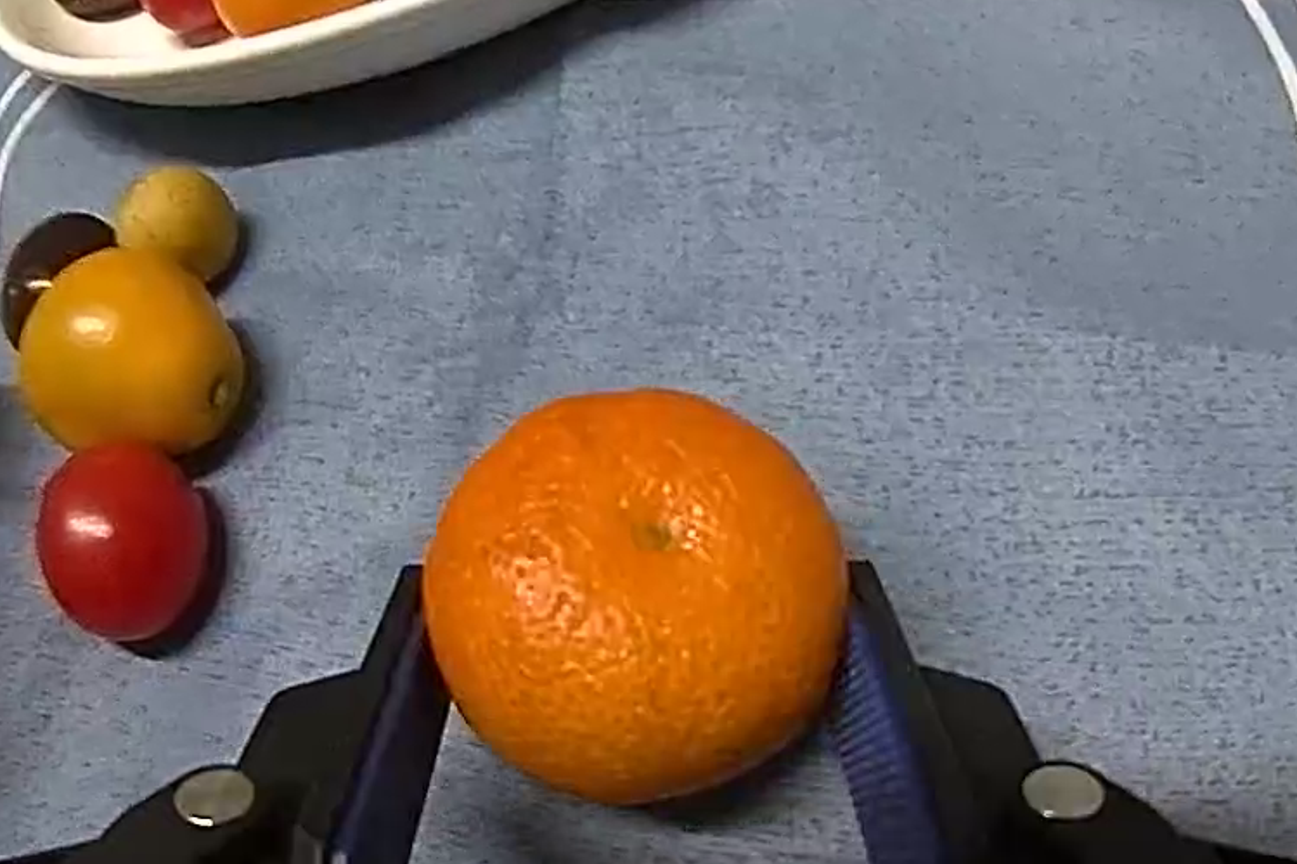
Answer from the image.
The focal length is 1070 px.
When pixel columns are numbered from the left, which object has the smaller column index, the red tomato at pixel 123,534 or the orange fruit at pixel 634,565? the red tomato
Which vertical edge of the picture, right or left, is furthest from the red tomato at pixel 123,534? right
